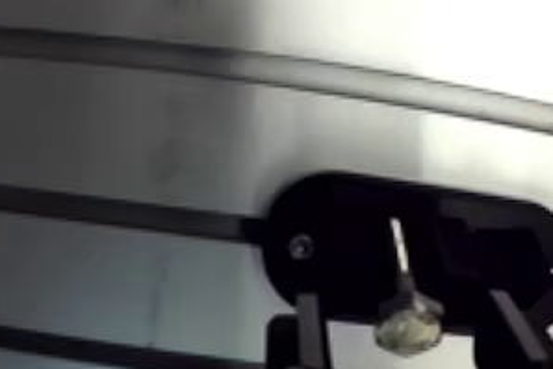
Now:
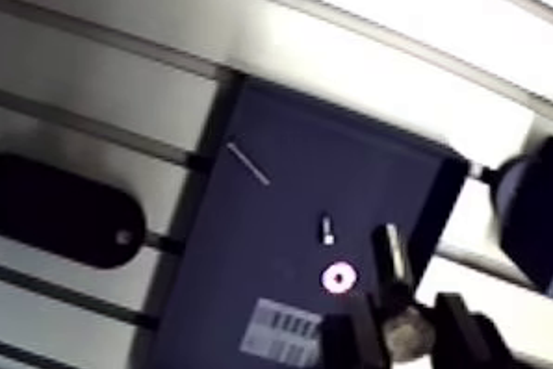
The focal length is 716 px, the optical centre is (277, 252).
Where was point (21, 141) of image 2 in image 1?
[345, 148]
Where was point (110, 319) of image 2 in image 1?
out of view
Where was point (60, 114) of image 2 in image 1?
[405, 87]
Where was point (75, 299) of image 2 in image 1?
out of view
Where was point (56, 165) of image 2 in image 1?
[414, 180]
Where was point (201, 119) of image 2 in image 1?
out of view
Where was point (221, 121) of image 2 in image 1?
out of view
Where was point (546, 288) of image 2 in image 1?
out of view
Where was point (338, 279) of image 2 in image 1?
out of view
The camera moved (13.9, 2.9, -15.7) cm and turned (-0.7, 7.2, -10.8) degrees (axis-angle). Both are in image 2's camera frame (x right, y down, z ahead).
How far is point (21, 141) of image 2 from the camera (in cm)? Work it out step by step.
Same point in image 1: (345, 148)
Lens distortion: too large to triangulate
Depth by eye ≈ 37.0 cm
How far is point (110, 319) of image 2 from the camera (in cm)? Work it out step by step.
Same point in image 1: out of view, so can't triangulate
Depth by eye ≈ 41.0 cm
